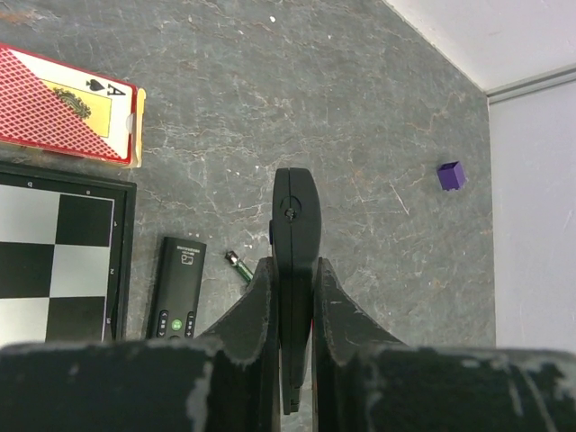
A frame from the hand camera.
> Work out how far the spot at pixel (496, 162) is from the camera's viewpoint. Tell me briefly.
The camera is 87.2 cm from the spot at pixel (496, 162).
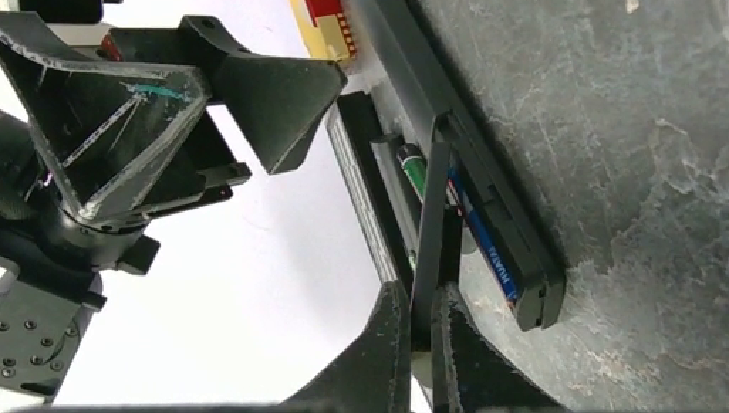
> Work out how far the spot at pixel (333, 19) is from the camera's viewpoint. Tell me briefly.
The camera is 37.6 cm from the spot at pixel (333, 19).
